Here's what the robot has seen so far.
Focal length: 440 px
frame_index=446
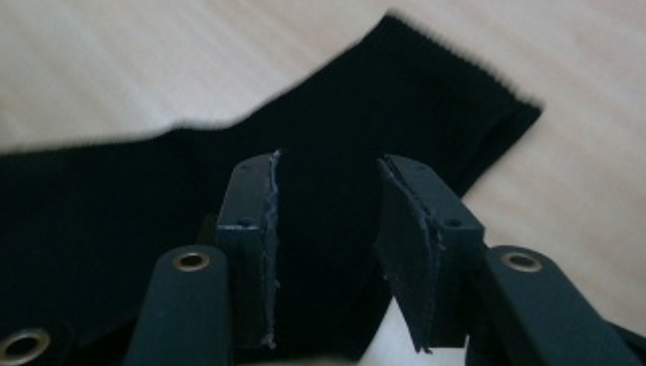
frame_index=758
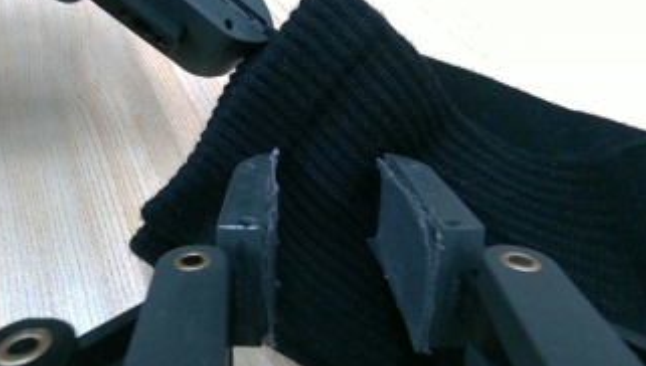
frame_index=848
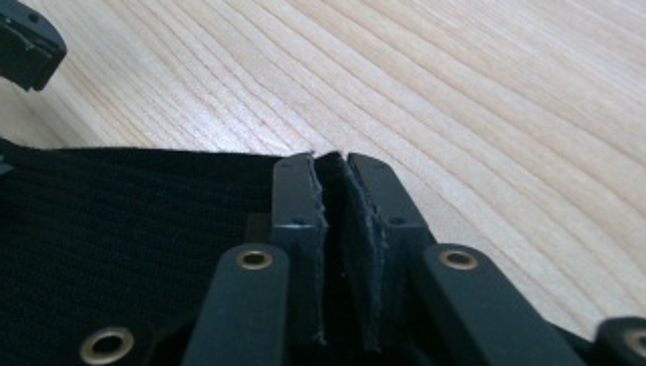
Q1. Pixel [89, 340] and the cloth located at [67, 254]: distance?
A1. approx. 4.5 centimetres

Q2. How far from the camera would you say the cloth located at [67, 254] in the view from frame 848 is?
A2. approx. 9.1 centimetres

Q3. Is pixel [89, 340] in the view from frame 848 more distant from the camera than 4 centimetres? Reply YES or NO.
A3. YES

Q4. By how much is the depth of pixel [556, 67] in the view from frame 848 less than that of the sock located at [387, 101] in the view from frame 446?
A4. 4.6 centimetres

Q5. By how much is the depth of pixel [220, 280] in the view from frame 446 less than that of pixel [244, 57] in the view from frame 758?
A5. 4.9 centimetres

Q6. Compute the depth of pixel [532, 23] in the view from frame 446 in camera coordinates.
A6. approx. 22.4 centimetres

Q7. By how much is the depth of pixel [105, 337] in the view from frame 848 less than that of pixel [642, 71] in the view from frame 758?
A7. 9.0 centimetres

